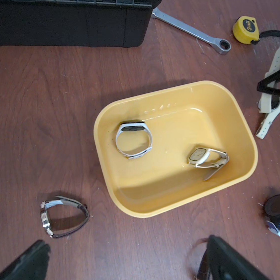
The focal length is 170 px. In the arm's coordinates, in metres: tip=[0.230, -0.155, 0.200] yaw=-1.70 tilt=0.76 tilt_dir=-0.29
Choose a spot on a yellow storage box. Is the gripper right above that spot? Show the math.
Yellow storage box: at (101, 154)
Where the gripper would land: (114, 213)
Offset right in the picture ≈ -0.023 m
Offset up in the picture ≈ 0.080 m
Picture right, in the arm's axes = (cos(yaw), sin(yaw)) = (cos(-1.70), sin(-1.70)) = (-0.129, -0.992)
Picture up, in the arm's axes = (-sin(yaw), cos(yaw)) = (0.992, -0.129)
Move = offset right × picture right + offset up × picture up = -0.023 × (-0.129, -0.992) + 0.080 × (0.992, -0.129) = (0.082, 0.012) m
New position = tip + move = (0.230, -0.155) + (0.082, 0.012) = (0.312, -0.143) m
Length of the move = √(0.082² + 0.012²) = 0.083 m
Lined up (within 0.02 m)? 0.083 ≥ 0.02, so no
